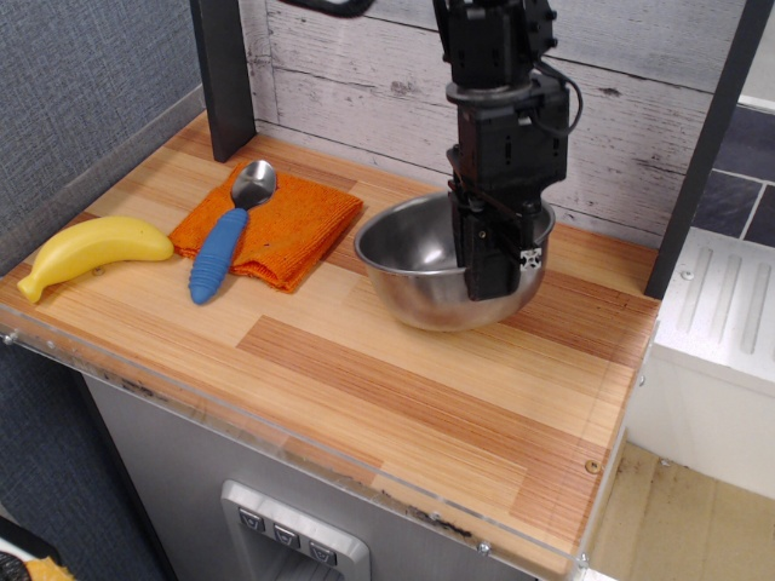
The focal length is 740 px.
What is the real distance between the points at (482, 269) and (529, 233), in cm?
4.3
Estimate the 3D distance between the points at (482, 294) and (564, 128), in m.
0.091
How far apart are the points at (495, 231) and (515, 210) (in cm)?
3.0
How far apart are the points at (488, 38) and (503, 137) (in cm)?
4.5
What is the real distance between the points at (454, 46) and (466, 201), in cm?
8.2
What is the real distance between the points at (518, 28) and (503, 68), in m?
0.019
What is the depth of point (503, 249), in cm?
36.3
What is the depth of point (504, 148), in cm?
34.6
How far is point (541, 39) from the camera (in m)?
0.336
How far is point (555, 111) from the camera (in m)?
0.345
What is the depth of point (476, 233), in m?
0.361
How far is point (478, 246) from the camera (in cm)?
36.1
